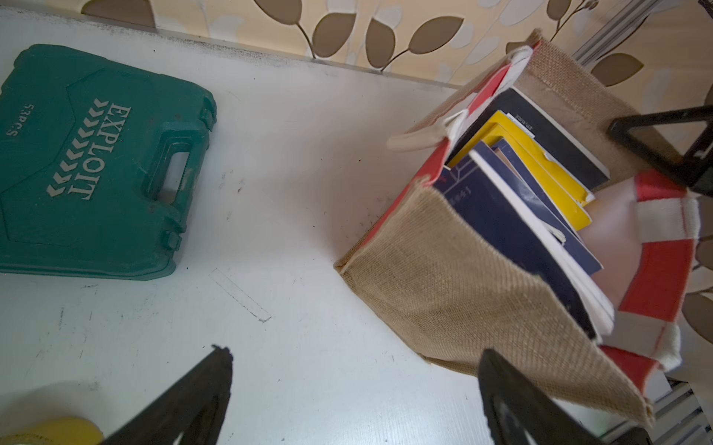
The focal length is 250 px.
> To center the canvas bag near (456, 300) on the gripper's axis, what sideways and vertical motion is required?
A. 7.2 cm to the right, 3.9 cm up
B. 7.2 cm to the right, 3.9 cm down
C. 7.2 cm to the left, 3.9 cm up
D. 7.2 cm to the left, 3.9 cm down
B
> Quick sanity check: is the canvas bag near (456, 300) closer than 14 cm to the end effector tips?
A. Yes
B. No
A
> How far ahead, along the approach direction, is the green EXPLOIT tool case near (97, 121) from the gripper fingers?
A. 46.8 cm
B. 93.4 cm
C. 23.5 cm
C
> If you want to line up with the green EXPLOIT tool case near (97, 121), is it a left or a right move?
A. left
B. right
A
